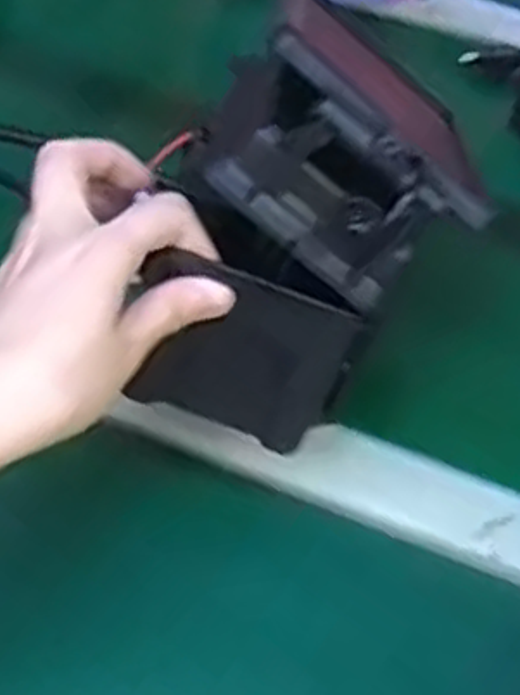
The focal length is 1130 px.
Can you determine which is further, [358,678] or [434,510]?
[434,510]

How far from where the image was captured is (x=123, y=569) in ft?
1.550

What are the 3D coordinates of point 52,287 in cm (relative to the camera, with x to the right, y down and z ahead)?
(-7.6, -2.2, 41.3)

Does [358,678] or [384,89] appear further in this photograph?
[384,89]

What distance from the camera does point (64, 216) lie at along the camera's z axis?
43.3 centimetres

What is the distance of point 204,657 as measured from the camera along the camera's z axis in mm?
459

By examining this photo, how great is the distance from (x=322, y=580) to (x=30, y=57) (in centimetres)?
64.4

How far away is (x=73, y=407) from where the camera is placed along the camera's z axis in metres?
0.400

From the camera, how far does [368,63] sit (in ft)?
1.834

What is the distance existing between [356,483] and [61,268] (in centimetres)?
18.3

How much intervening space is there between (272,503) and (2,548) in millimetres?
114

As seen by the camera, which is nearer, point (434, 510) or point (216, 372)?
point (216, 372)

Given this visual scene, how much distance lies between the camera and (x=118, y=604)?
46.6 centimetres

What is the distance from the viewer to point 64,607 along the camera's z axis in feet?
1.516

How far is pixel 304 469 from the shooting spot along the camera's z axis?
0.513 m

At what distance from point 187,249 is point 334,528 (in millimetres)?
136

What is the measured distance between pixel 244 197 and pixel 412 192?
0.066 meters

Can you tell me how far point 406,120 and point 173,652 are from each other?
0.917ft

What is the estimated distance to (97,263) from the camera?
0.418 metres

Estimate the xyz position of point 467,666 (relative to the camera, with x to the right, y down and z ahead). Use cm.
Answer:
(8.4, 12.9, 46.6)

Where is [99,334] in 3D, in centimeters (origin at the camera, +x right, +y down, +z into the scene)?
(-5.8, -0.5, 41.0)
